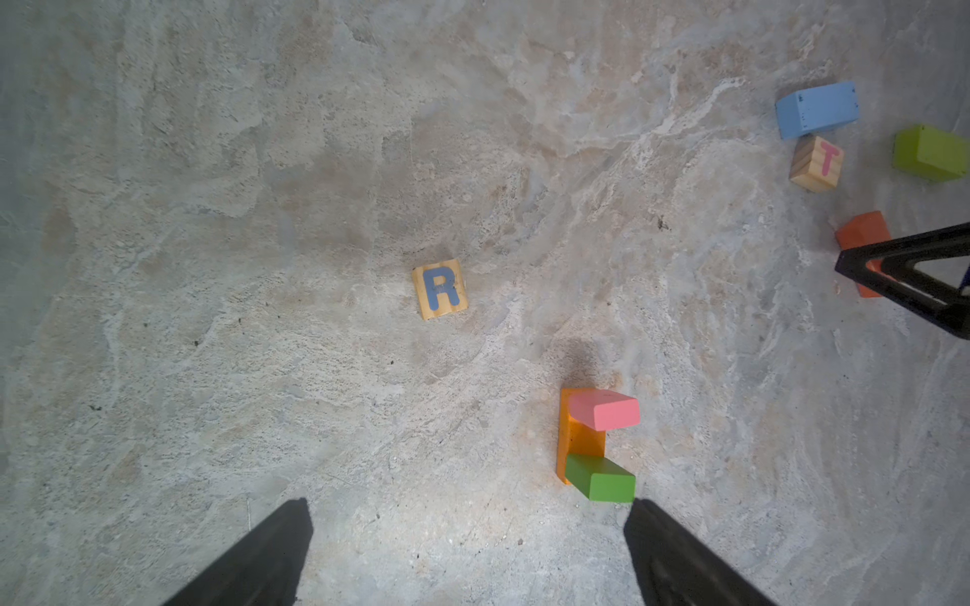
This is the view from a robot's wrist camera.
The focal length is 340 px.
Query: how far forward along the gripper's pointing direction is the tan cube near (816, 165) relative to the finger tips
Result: 8.9 in
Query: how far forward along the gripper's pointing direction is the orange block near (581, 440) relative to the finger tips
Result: 4.3 in
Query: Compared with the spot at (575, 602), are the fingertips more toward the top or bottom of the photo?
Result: Top
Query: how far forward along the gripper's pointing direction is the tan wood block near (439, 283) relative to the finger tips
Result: 5.3 in
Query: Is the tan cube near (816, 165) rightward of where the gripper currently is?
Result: Yes
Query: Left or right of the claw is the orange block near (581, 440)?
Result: Right
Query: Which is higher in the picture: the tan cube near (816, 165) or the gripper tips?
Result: The tan cube near (816, 165)
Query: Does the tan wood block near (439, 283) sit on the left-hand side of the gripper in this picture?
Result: Yes
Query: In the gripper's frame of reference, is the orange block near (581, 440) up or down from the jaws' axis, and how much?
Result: Down: 3.2 in
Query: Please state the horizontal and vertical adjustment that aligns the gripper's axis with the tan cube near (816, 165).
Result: Right: 10.9 in; up: 2.8 in
